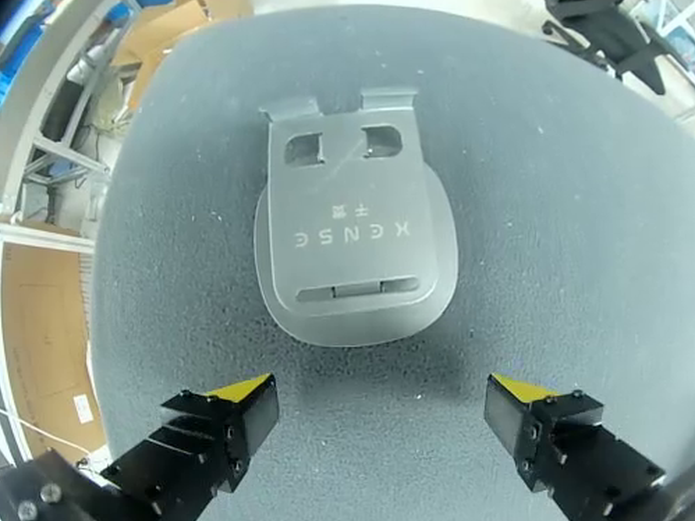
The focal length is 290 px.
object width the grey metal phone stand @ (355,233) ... 0.09 m
